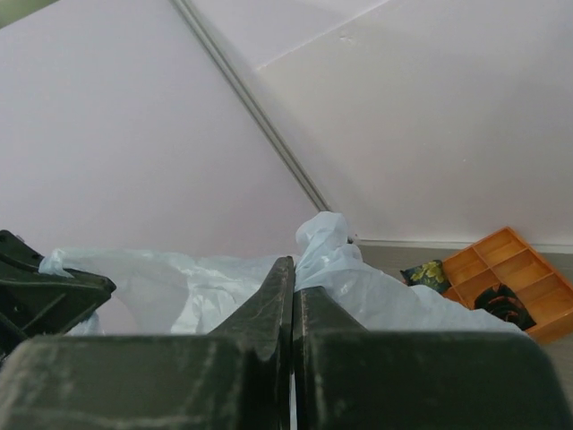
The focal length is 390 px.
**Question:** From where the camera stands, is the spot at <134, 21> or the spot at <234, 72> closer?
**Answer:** Of the two, the spot at <134, 21> and the spot at <234, 72>, the one nearest the camera is the spot at <134, 21>.

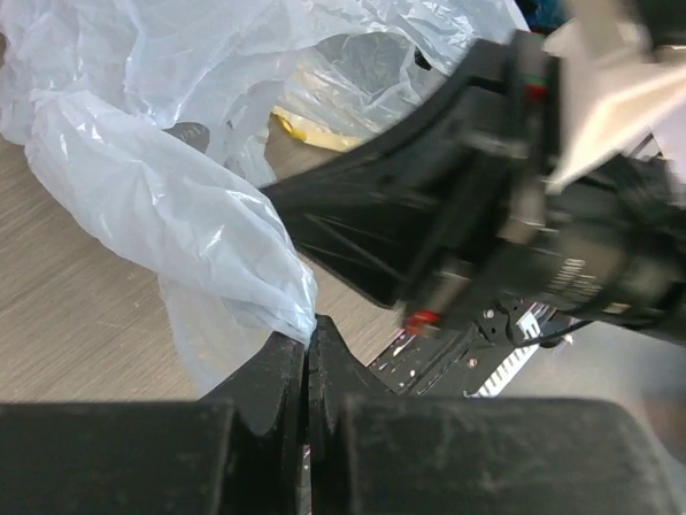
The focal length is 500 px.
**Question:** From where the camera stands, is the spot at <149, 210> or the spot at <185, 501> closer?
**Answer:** Of the two, the spot at <149, 210> and the spot at <185, 501>, the one nearest the camera is the spot at <185, 501>.

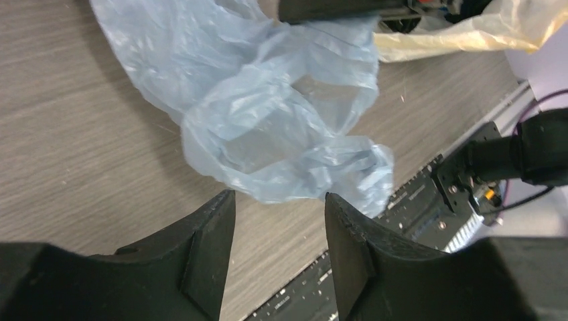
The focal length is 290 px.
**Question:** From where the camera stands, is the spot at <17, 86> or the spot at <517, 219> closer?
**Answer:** Of the two, the spot at <17, 86> and the spot at <517, 219>, the one nearest the camera is the spot at <17, 86>.

